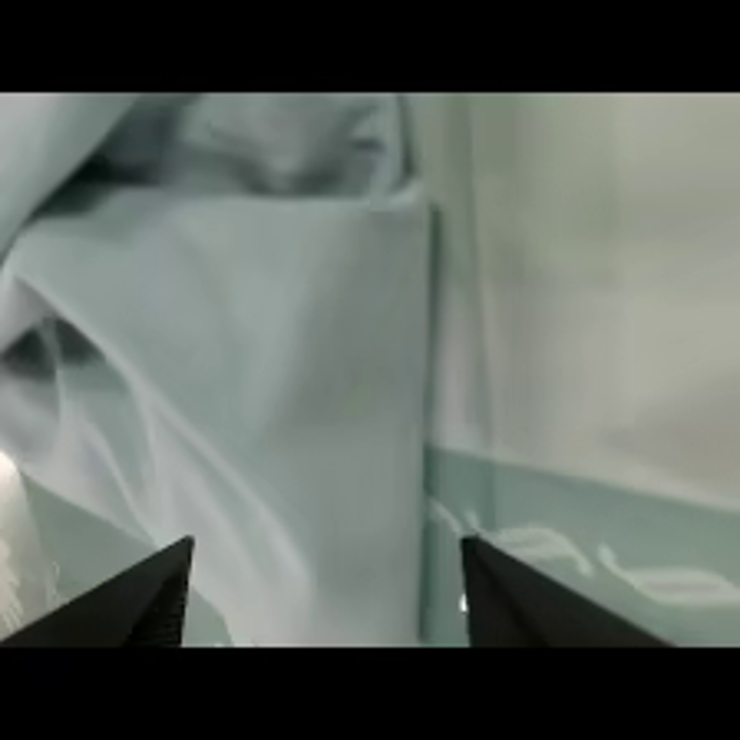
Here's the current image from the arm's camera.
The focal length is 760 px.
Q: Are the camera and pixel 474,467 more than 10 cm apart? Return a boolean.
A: True
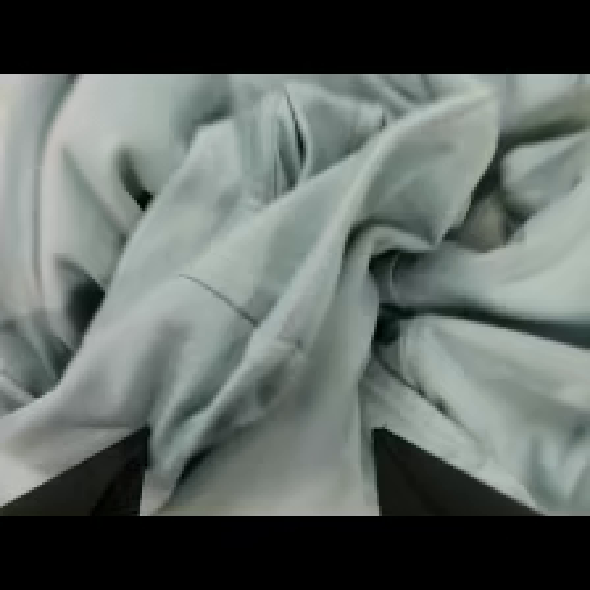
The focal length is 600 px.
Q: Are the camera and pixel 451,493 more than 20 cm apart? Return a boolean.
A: False
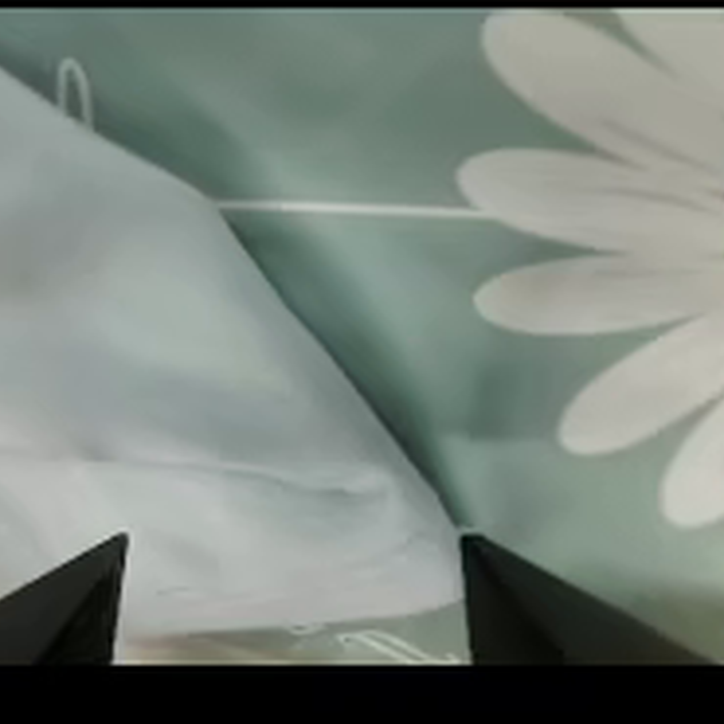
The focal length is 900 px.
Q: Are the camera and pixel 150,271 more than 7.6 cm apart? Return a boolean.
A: True
